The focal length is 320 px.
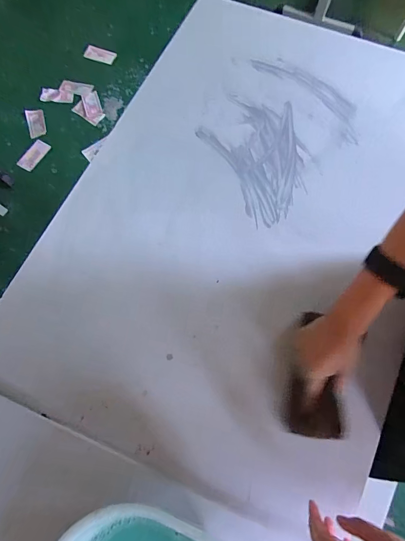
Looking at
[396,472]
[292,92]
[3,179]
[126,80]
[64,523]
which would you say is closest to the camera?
[64,523]

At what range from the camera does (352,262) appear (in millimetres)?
501

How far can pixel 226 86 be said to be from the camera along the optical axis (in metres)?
0.617

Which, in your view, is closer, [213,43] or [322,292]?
[322,292]

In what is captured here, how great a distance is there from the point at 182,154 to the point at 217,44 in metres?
0.256

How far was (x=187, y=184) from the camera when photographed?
22.39 inches

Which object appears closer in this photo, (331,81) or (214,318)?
(214,318)

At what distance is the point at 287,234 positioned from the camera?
53.0cm

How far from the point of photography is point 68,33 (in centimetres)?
189.3

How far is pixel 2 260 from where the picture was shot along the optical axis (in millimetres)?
1258

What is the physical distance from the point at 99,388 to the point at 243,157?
453 millimetres

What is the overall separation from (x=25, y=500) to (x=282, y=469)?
343mm

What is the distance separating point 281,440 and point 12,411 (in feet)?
1.236

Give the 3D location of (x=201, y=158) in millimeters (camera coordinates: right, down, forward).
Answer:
(-1, -205, 575)

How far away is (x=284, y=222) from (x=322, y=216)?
67mm

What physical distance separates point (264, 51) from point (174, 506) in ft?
2.600

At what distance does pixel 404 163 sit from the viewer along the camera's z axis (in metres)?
0.569

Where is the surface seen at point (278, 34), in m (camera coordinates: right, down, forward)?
(0.156, -0.481, 0.643)

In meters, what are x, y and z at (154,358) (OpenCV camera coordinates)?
(-0.072, 0.132, 0.471)

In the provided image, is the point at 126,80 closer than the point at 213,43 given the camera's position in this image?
No

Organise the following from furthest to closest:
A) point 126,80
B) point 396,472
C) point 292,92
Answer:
1. point 126,80
2. point 292,92
3. point 396,472

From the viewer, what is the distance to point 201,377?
0.459 metres

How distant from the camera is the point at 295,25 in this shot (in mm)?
654
